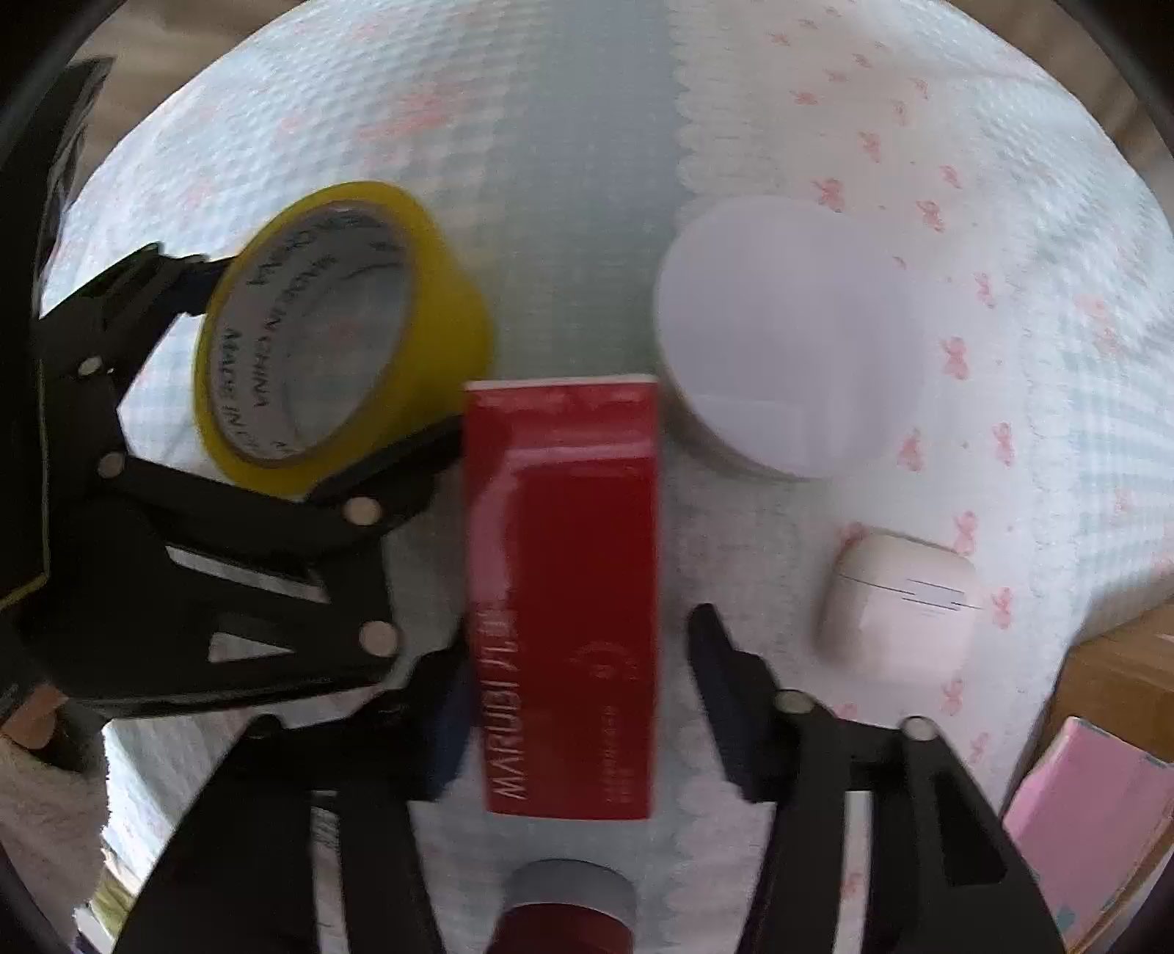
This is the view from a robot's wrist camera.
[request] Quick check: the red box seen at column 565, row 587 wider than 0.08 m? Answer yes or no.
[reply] no
